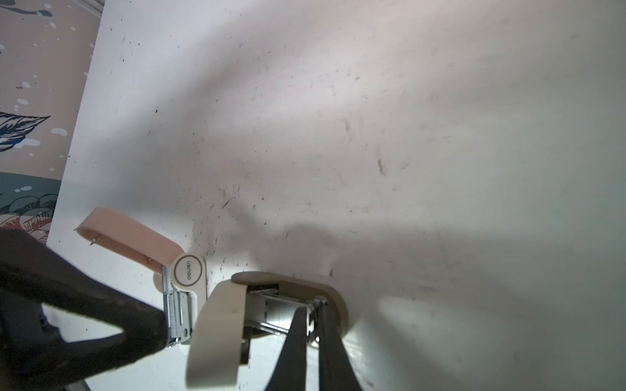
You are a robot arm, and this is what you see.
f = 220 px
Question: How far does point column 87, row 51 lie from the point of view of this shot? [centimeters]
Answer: It's 59.4 centimeters away.

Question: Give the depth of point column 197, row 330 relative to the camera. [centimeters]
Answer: That's 7.3 centimeters.

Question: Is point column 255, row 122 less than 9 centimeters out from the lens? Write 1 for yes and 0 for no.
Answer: 0

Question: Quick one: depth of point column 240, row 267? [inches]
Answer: Around 6.1 inches.

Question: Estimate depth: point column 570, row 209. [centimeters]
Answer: Roughly 7.4 centimeters from the viewpoint.

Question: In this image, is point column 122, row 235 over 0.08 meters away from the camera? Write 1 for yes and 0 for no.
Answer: 1

